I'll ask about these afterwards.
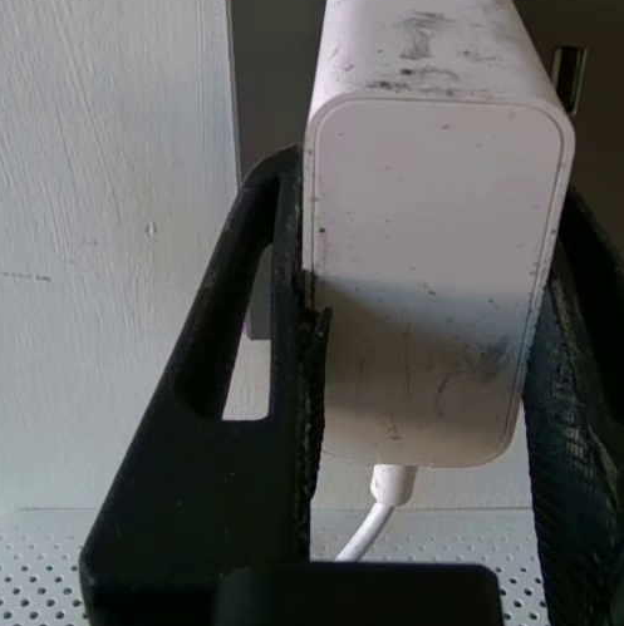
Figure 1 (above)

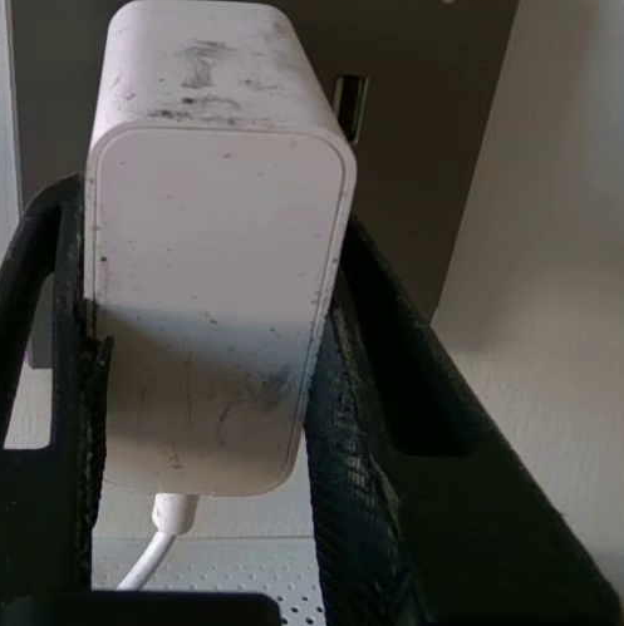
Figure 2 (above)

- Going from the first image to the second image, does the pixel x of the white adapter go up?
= no
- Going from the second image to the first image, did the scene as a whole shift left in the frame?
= no
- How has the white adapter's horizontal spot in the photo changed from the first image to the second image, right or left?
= left
